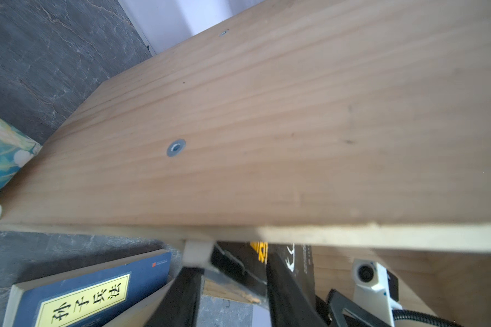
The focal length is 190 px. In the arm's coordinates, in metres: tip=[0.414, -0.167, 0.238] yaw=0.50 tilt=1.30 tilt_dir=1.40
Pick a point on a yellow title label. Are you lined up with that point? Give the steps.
Yellow title label: pixel (73, 307)
Where the gripper would land, going straight down: (16, 257)
Error right in the image ≈ 0.052 m
Error up in the image ≈ -0.048 m
Image right, in the arm's axes = (cos(yaw), sin(yaw)) = (cos(0.50), sin(0.50)) = (0.878, 0.479)
Image up, in the arm's axes = (-sin(yaw), cos(yaw)) = (-0.479, 0.878)
Move = error right × image right + error up × image up = 0.052 × (0.878, 0.479) + (-0.048) × (-0.479, 0.878) = (0.069, -0.017) m
Target = tip + move = (0.414, -0.167) + (0.069, -0.017) = (0.483, -0.184) m
Distance to move = √(0.069² + (-0.017)²) = 0.071 m
Lined up (within 0.02 m)? 0.071 ≥ 0.02, so no
